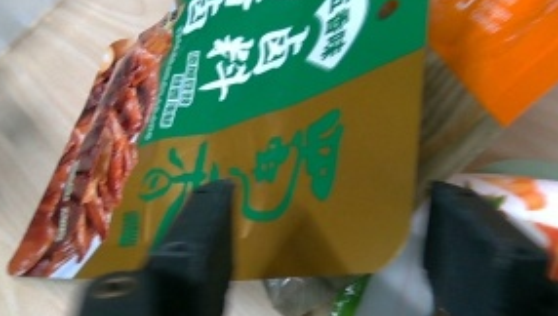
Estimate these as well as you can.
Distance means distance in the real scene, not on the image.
Question: How far would I have to move to get from pixel (449,207) to pixel (326,139) in a straight line? No need to be exact. Don't use digits.
Answer: Two inches.

Question: Pixel (26,129) — depth? No need to be exact. Don't use digits.
Answer: Eleven inches.

Question: I want the one farther from the camera, pixel (338,69) or pixel (449,207).
Answer: Pixel (338,69).

Question: Straight-line distance, pixel (26,129) to pixel (168,244)? No need to be exact. Don't use digits.
Answer: Ten inches.

Question: please estimate depth for pixel (0,203)
No need to be exact. Don't use digits.
Answer: Ten inches.

